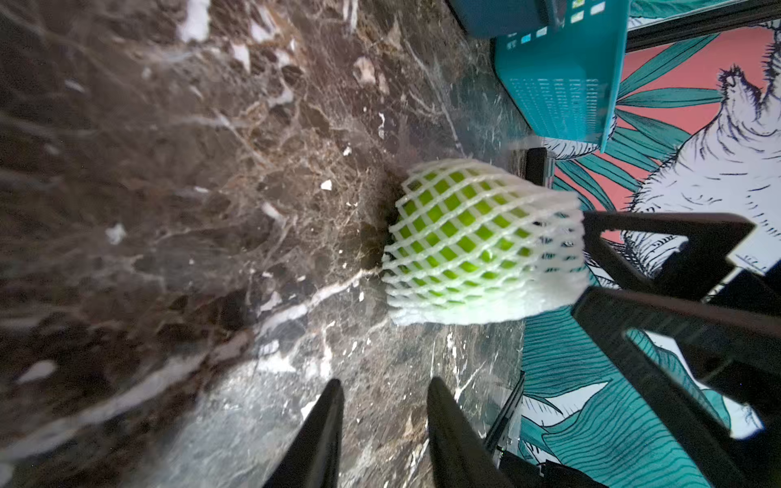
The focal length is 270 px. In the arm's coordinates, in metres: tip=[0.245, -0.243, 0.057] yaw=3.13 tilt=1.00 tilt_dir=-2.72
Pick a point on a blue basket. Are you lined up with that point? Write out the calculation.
Blue basket: pixel (559, 65)
Spot straight below the gripper: (304, 354)
Offset right in the picture ≈ 0.230 m
Offset up in the picture ≈ 0.176 m
Picture right, in the arm's axes = (cos(yaw), sin(yaw)) = (cos(3.13), sin(3.13)) = (-1.000, 0.012)
Picture up, in the arm's axes = (-sin(yaw), cos(yaw)) = (-0.012, -1.000)
Move = offset right * picture right + offset up * picture up = 0.230 * (-1.000, 0.012) + 0.176 * (-0.012, -1.000) = (-0.232, -0.173) m
Target = tip + move = (0.245, -0.243) + (-0.232, -0.173) = (0.013, -0.416) m
Length of the move = sqrt((-0.232)^2 + (-0.173)^2) = 0.289 m
Lined up (within 0.02 m)? 0.289 >= 0.02, so no
